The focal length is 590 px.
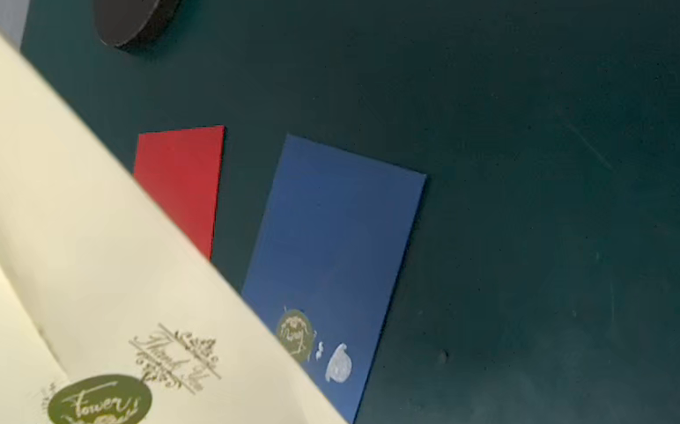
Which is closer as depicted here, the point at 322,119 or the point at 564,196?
the point at 564,196

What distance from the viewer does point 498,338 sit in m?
0.300

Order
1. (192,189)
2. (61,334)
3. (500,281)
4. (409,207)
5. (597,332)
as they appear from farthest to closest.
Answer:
1. (192,189)
2. (409,207)
3. (500,281)
4. (597,332)
5. (61,334)

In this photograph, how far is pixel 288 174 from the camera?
389 millimetres

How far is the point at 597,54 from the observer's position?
11.59 inches

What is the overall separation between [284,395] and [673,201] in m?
0.183

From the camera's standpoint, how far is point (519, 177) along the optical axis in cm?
30.6

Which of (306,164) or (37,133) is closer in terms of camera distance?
(37,133)

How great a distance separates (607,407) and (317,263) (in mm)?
163

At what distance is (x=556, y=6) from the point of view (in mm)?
308

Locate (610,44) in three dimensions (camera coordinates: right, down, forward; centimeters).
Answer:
(12.2, -7.3, 29.1)

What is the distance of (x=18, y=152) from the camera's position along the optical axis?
0.119 meters

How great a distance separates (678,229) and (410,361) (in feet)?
0.439

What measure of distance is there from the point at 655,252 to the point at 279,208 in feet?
0.685

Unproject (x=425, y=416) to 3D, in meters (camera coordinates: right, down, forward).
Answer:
(0.041, 0.097, 0.314)

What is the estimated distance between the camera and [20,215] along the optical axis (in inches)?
5.00

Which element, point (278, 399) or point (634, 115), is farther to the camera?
point (634, 115)

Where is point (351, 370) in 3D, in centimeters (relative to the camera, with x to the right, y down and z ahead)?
(0.5, 8.3, 34.0)

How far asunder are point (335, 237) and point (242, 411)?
0.179 metres

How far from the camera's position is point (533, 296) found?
29.4 cm

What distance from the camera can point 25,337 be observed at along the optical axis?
5.80 inches

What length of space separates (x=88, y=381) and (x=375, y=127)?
9.17 inches

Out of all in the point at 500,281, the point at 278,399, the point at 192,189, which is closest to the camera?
the point at 278,399
